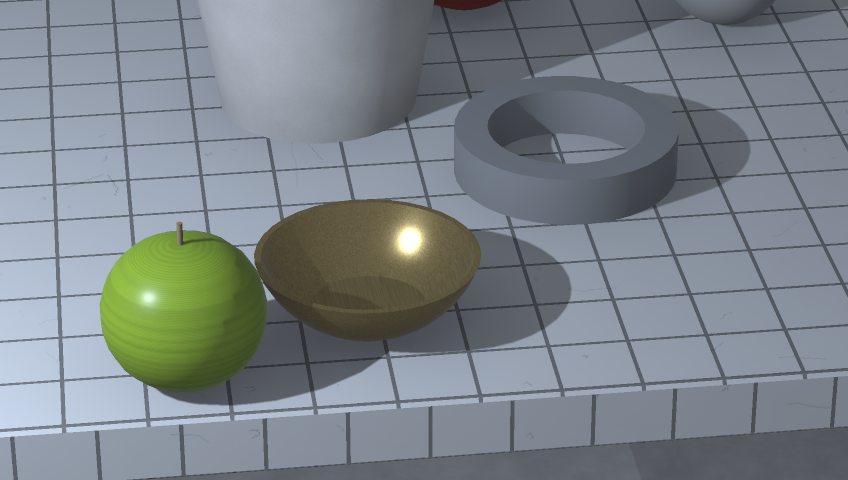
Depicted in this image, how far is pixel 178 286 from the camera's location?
3.948ft

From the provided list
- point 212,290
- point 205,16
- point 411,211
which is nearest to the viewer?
point 212,290

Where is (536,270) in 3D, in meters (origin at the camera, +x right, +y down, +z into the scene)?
(0.051, 0.014, 1.330)

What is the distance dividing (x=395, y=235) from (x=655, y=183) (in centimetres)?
13.7

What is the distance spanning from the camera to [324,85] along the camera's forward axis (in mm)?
1416

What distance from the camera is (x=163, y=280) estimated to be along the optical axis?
120.5 centimetres

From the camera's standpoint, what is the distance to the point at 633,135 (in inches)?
56.02

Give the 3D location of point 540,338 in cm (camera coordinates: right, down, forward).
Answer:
(5.1, 4.3, 127.9)

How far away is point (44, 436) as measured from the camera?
121.8cm

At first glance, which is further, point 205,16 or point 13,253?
point 205,16

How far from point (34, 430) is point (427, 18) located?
1.097 feet

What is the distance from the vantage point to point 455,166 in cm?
140.4

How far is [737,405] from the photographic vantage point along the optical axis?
4.120ft

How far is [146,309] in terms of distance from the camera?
1204 mm

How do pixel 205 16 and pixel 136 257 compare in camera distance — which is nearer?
pixel 136 257

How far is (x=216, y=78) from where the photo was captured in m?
1.459

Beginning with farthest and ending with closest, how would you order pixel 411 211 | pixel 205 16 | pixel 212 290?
1. pixel 205 16
2. pixel 411 211
3. pixel 212 290

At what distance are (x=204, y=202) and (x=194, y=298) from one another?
7.42 inches

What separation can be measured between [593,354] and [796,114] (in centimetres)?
25.4

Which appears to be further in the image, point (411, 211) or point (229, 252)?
point (411, 211)

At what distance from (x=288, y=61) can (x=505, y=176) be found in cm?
12.6

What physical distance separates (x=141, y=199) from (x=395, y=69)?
0.143m

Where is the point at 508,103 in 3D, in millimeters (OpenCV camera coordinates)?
(41, -67, 1425)
